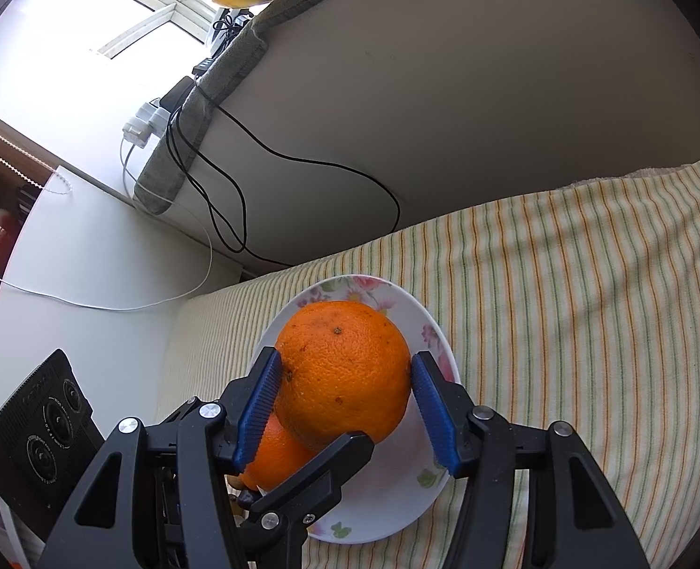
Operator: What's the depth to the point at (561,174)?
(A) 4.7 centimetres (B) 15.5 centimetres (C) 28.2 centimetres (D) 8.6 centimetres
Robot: (C)
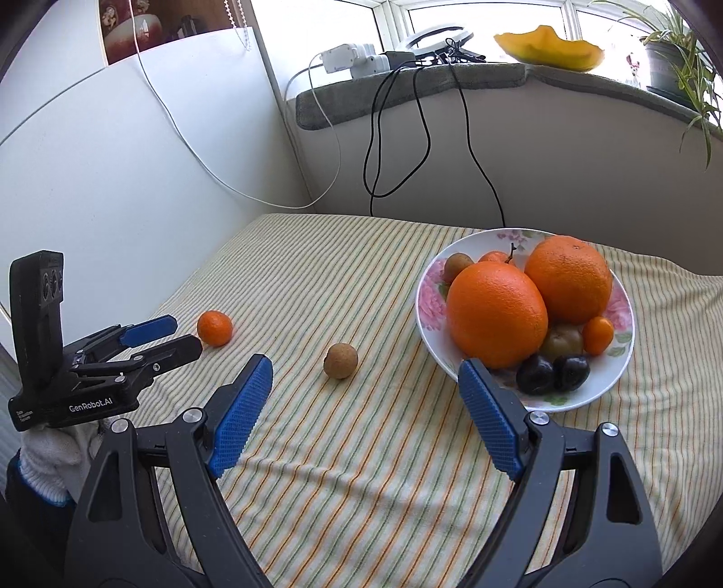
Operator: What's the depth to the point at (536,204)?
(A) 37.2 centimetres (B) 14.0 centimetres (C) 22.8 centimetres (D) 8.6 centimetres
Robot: (A)
